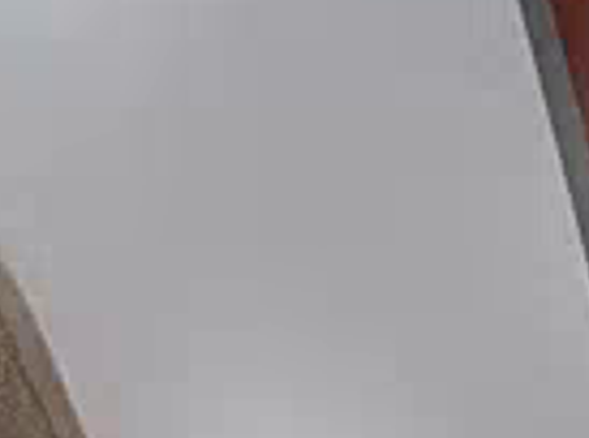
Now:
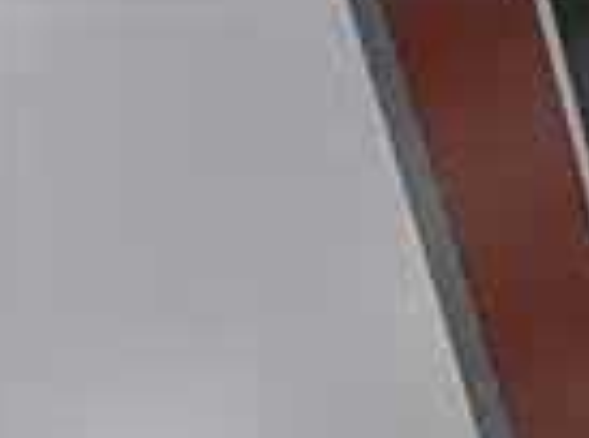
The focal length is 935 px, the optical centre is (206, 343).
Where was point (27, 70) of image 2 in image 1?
[193, 97]
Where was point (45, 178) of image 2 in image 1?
[207, 205]
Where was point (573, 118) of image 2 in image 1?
out of view
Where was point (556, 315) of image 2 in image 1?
out of view
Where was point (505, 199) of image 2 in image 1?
out of view
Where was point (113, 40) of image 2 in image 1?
[279, 61]
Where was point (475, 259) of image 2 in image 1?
out of view
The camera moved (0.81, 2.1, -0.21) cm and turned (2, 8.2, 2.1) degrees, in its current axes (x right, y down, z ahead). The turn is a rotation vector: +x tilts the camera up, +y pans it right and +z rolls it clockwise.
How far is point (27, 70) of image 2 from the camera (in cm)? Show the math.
Same point in image 1: (193, 97)
Lens distortion: small
With the camera's turn undone = (193, 97) rotated by (-2, -8.2, -2.1) degrees = (50, 132)
Disparity in y = 132 - 70 = 62 px
Pixels from centre = 132 - 343 = -211 px
Depth = (focal length * move down - pixels from centre * move ahead) / disparity = (935 * 2.1 - (-211) * (-0.21)) / 62 = (1963.5 - 44.31) / 62 = 1919.19 / 62 = 31.0 cm
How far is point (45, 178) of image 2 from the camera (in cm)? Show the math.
Same point in image 1: (207, 205)
Lens distortion: small
With the camera's turn undone = (207, 205) rotated by (-2, -8.2, -2.1) degrees = (68, 239)
Disparity in y = 239 - 178 = 61 px
Pixels from centre = 239 - 343 = -104 px
Depth = (focal length * move down - pixels from centre * move ahead) / disparity = (935 * 2.1 - (-104) * (-0.21)) / 61 = (1963.5 - 21.84) / 61 = 1941.66 / 61 = 31.8 cm
